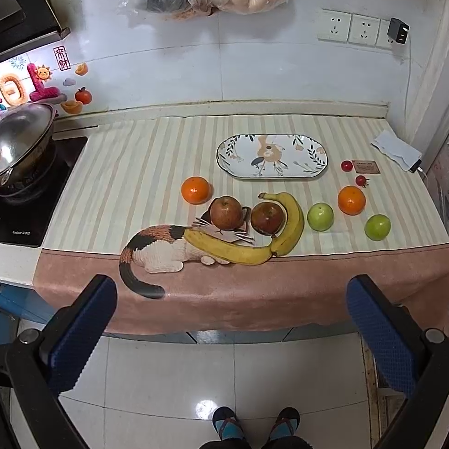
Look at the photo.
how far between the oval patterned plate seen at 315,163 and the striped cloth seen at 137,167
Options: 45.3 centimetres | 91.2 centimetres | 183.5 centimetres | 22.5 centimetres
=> 45.3 centimetres
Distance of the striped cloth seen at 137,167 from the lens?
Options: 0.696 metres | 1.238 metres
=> 0.696 metres
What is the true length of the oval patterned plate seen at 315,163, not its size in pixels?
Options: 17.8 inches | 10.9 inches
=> 10.9 inches
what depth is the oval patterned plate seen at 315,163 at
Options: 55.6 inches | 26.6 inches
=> 26.6 inches
